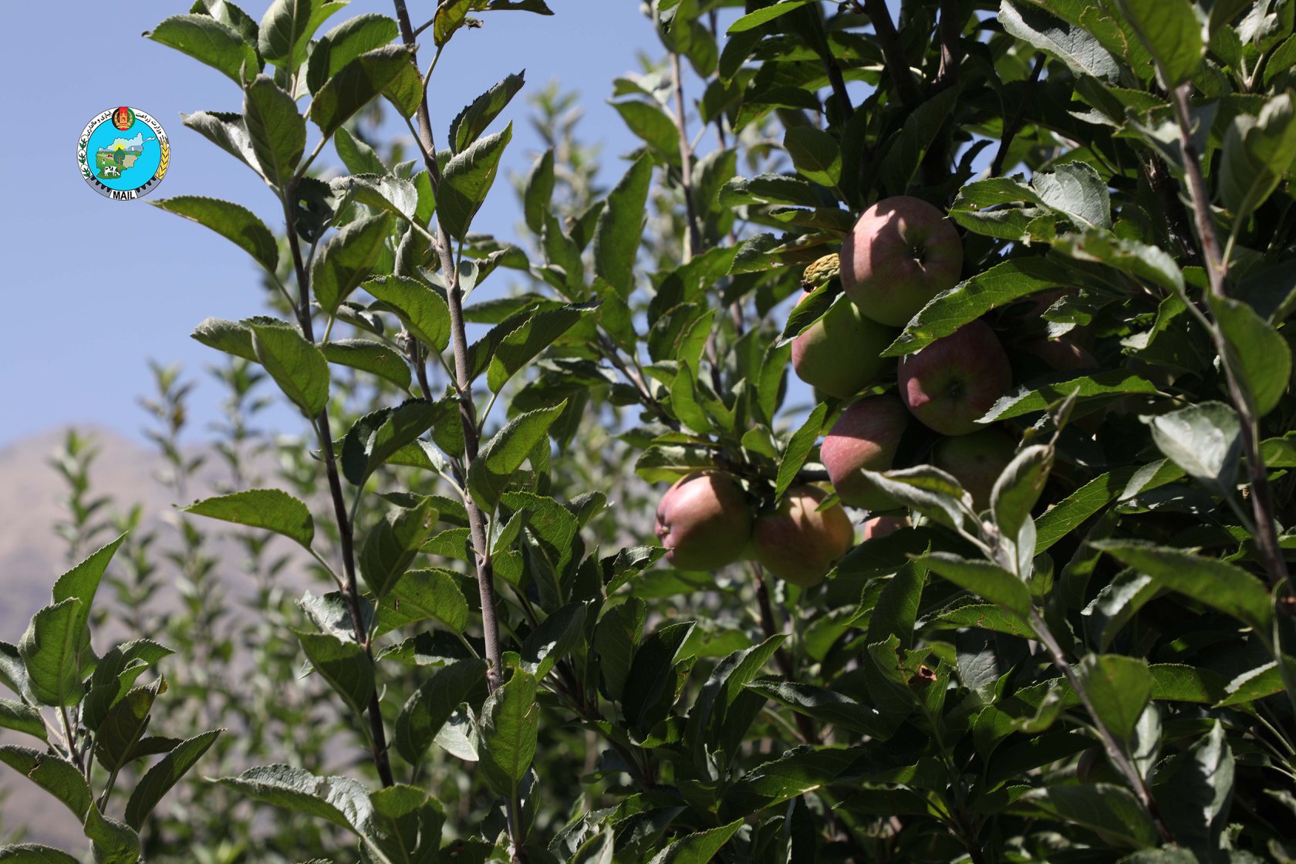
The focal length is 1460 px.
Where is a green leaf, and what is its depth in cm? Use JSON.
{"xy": [977, 301], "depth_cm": 85.8}
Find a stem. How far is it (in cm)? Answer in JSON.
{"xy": [337, 507], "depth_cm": 80.9}
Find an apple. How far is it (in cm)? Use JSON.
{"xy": [899, 259], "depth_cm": 92.6}
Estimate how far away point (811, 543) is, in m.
1.151
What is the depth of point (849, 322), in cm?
99.2
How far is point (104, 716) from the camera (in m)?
0.852
